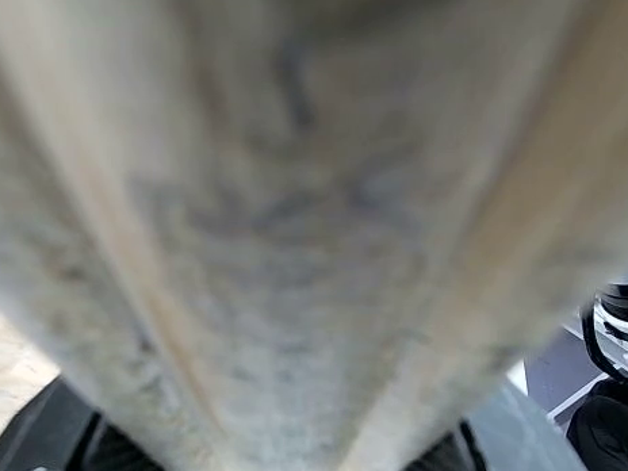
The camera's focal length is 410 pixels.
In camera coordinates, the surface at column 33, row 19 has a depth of 1.3 inches.
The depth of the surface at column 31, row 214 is 1.6 inches.
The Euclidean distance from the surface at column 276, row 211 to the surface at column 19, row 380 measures 6.0 inches.
